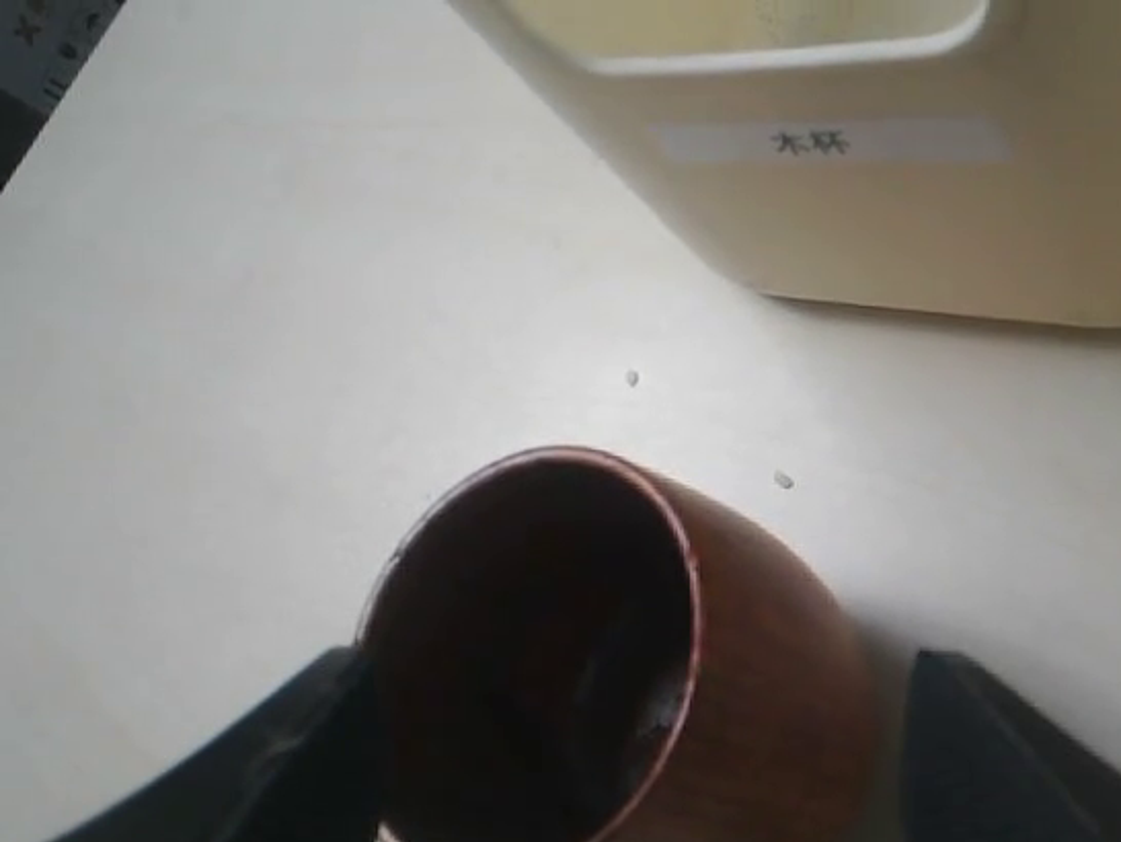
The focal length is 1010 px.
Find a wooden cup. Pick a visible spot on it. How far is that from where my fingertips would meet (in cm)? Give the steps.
Where the fingertips would meet: at (649, 718), depth ≈ 12.0 cm
Wooden cup: at (627, 686), depth ≈ 21.0 cm
Ahead = object depth - fingertip depth = 21.0 - 12.0 = 9.0 cm
Right of the fingertips ≈ -0.5 cm
Down from the fingertips ≈ 1.7 cm
Straight-line distance = √(ahead² + right² + down²) = √(9.0² + (-0.5)² + 1.7²) = 9.2 cm
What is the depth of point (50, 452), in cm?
41.0
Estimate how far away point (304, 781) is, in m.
0.095
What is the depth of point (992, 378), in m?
0.215
